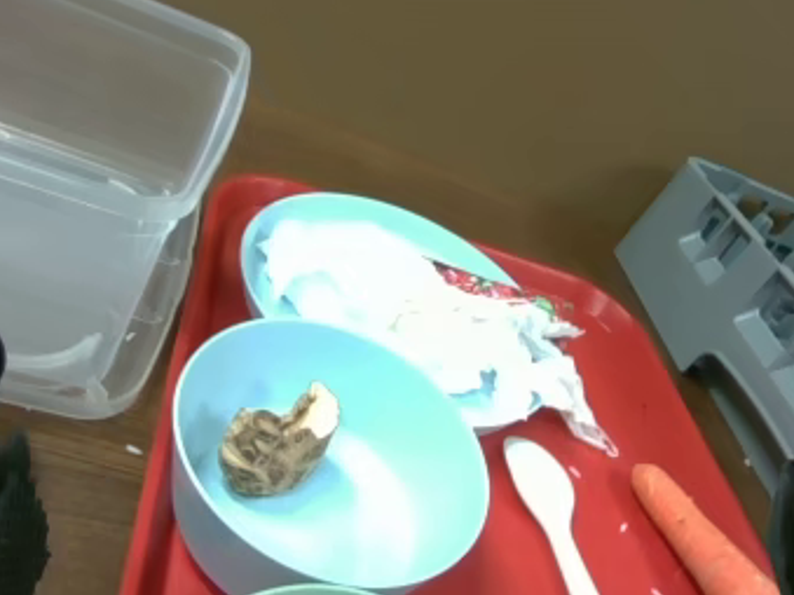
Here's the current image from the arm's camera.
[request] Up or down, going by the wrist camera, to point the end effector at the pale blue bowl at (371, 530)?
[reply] down
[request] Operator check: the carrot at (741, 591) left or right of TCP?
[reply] right
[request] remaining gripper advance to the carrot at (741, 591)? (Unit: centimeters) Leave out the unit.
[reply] 15.8
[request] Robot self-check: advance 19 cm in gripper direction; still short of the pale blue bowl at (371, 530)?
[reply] Nope.
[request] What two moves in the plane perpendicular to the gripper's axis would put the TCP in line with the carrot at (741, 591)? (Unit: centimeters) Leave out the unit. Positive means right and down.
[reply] 14.8, 21.6
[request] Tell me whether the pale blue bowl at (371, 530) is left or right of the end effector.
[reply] left
